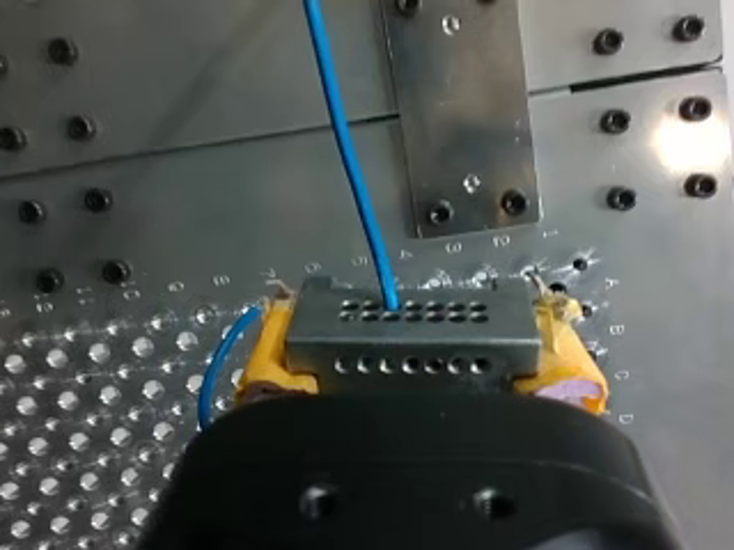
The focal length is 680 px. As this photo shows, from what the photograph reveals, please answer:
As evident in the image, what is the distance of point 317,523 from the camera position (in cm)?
7.0

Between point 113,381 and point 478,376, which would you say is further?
point 113,381

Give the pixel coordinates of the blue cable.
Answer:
(345, 147)

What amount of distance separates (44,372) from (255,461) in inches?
10.81

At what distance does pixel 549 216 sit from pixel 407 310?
16.8 cm

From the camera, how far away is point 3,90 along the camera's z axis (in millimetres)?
295

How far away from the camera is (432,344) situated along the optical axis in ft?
0.38

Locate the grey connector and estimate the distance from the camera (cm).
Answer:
[409,328], 12.0 cm

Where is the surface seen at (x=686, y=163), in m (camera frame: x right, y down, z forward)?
(0.127, -0.044, 0.266)

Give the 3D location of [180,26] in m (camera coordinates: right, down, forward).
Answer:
(-0.074, -0.099, 0.281)

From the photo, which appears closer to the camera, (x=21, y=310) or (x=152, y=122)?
(x=152, y=122)

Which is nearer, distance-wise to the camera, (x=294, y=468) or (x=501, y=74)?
(x=294, y=468)

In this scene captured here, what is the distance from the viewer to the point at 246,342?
0.30 meters

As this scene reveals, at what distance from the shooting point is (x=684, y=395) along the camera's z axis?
0.28 m

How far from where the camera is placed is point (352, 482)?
7.5 centimetres

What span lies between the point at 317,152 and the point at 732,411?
0.21 meters

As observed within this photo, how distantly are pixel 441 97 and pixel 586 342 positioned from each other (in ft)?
0.39

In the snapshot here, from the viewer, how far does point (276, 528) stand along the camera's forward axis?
7.0 centimetres

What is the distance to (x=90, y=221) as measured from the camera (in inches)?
11.87
